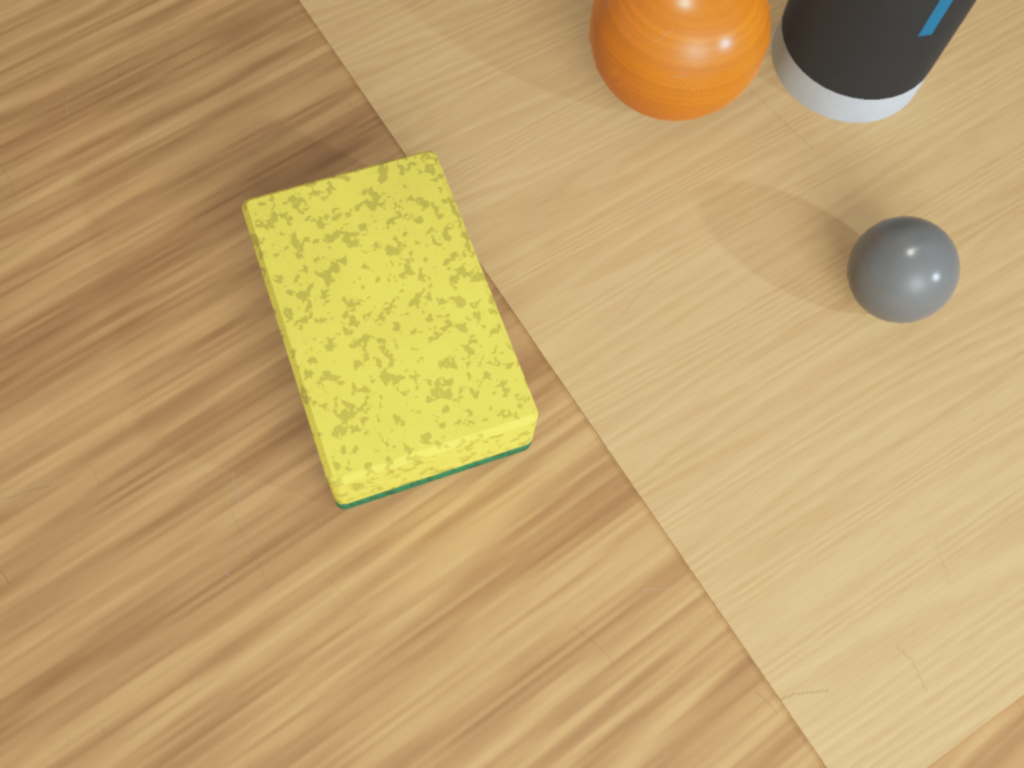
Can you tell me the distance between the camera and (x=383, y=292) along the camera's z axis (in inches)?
14.12

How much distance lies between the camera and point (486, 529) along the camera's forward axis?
1.197 feet

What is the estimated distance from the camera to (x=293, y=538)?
1.180 ft

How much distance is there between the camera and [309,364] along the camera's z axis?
0.348 metres

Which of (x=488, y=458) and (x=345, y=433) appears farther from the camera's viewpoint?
(x=488, y=458)

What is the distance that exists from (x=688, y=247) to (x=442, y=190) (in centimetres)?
9.9

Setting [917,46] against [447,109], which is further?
[447,109]

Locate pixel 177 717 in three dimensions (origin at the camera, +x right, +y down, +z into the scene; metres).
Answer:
(-0.105, 0.105, 0.337)

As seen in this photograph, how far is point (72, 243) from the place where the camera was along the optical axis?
395 mm

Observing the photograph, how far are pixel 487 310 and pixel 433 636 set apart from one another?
109 millimetres

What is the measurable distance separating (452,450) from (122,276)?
0.477 ft

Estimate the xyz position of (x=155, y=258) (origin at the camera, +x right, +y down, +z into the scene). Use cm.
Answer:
(-13.1, -4.6, 39.5)

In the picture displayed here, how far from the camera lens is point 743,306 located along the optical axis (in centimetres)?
40.1

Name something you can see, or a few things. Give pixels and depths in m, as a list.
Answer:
- sponge (390, 328): 0.354 m

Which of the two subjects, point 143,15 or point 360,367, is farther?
point 143,15

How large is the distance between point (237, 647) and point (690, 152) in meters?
0.250

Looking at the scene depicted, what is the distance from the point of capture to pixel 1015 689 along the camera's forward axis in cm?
35.4

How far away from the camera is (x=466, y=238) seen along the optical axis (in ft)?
1.211
